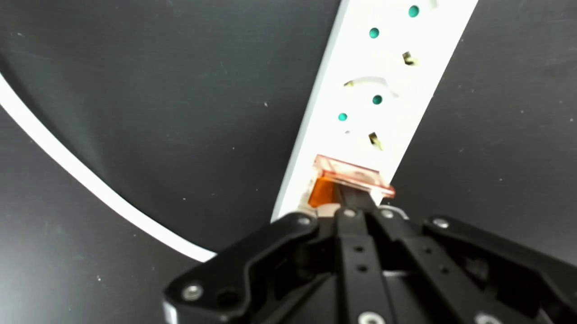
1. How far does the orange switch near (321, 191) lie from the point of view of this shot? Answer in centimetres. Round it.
around 17 centimetres
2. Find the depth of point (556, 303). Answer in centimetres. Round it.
around 9 centimetres
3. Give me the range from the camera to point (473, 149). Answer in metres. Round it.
around 0.20 metres
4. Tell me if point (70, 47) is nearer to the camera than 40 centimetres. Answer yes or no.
yes
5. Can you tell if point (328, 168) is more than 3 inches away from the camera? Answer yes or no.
yes
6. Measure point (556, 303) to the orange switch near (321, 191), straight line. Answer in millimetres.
around 98 millimetres
